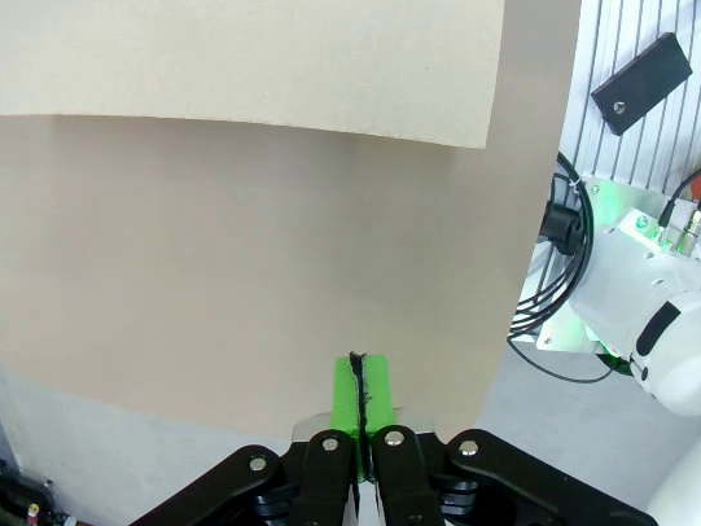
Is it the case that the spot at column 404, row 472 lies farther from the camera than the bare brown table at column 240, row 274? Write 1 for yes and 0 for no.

0

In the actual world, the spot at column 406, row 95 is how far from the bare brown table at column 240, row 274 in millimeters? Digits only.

230

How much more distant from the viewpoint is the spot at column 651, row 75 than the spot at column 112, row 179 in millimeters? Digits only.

74

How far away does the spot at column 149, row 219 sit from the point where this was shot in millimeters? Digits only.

390

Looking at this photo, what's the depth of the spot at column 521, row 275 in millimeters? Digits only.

408

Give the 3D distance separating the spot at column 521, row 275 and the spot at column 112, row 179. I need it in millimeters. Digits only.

378

